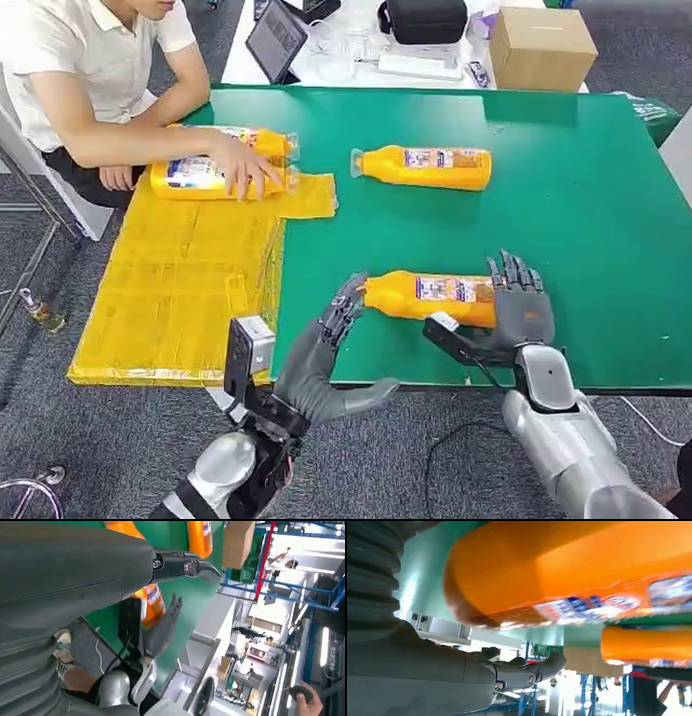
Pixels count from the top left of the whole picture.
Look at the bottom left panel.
[request] From this vantage point, how far off is pixel x=117, y=628?
[reply] 43.7 centimeters
